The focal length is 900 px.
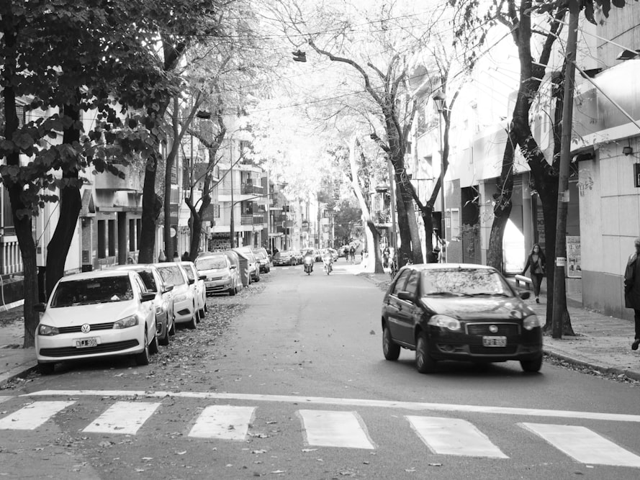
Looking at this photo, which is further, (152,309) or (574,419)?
(152,309)

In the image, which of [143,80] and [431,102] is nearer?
[143,80]

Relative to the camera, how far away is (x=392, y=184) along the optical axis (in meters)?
44.8

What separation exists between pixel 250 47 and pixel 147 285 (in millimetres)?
8661

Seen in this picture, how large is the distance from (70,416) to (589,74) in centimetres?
1690

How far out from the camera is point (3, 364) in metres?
15.2

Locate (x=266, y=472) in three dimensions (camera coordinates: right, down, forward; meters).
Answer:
(-0.43, 1.86, 7.20)

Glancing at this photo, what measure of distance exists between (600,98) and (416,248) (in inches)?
663

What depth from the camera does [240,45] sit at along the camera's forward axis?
79.8ft

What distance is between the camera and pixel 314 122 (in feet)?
127

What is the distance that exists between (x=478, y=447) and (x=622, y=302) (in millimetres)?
14318

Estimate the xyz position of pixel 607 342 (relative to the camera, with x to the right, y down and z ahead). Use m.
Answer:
(5.33, 1.89, 16.71)

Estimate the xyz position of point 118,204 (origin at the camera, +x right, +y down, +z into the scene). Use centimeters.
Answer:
(-921, -165, 4125)

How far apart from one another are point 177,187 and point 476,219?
16.8 metres

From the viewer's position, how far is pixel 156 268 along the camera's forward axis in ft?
72.2

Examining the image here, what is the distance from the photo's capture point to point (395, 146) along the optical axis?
35.7 meters

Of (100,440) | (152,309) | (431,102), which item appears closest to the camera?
(100,440)

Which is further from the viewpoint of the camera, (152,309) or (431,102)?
(431,102)

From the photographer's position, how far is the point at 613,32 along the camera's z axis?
21.1 metres

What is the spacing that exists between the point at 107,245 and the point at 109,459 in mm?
33788

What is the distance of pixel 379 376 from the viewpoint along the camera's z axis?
43.1 feet

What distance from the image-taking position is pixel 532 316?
13.0 metres

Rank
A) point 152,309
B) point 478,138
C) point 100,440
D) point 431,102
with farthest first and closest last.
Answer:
point 431,102 > point 478,138 > point 152,309 > point 100,440
